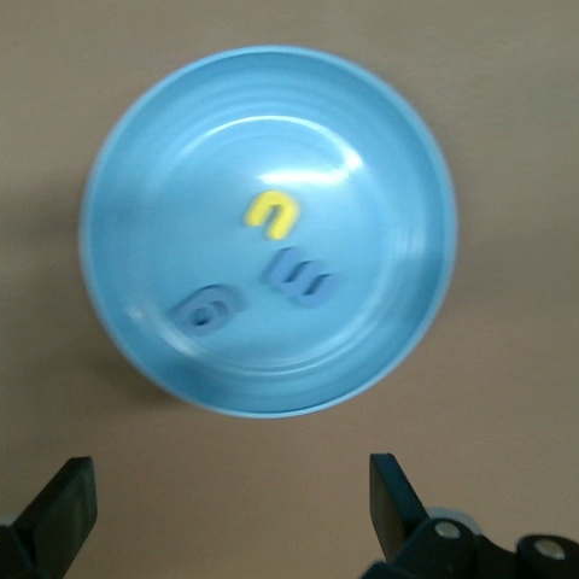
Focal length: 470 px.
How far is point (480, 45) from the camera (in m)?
0.256
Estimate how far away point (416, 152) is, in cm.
24.8
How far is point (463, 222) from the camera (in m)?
0.279
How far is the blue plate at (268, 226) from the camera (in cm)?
24.8
